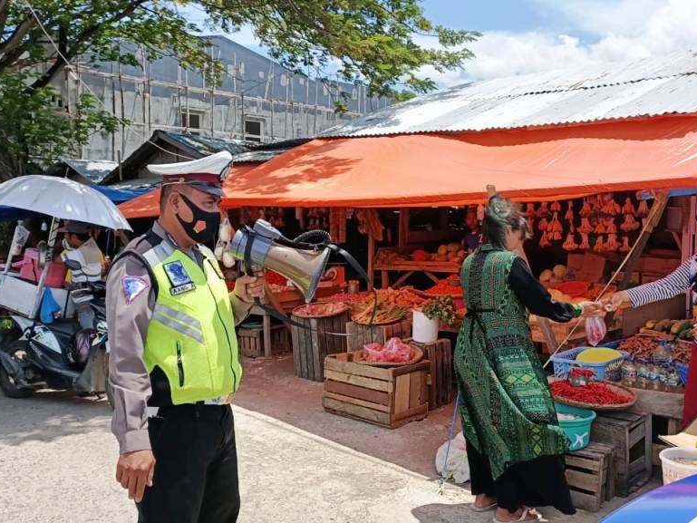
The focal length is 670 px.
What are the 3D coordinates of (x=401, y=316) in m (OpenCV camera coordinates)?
(0.62, 0.64, 7.79)

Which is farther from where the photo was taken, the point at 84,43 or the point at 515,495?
the point at 84,43

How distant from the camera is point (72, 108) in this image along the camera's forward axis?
66.4ft

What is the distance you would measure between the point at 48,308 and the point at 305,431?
3.35m

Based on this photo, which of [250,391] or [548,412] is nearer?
[548,412]

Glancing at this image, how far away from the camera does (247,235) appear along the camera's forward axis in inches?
119

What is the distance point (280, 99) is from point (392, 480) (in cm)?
2371

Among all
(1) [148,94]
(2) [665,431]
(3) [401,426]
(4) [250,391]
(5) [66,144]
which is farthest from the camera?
(1) [148,94]

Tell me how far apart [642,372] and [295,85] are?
2425 cm

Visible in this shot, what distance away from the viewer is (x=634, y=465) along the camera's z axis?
4.83 m

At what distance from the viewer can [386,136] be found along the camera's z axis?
941 centimetres

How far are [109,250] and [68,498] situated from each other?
1017 cm

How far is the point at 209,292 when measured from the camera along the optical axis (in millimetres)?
2743

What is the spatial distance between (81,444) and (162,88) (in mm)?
19573

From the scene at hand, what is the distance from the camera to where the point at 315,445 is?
5845mm

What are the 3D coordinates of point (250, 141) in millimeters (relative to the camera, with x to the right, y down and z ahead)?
(-3781, -4624, 25909)

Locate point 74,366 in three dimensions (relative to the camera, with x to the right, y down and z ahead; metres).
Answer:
(-2.90, 1.11, 7.10)

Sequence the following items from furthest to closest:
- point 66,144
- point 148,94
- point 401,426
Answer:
point 148,94 > point 66,144 > point 401,426

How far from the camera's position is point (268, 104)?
1041 inches

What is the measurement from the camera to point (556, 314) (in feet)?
12.8

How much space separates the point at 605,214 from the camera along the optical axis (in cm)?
780

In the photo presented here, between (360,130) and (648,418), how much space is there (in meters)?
6.27

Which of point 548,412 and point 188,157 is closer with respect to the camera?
point 548,412
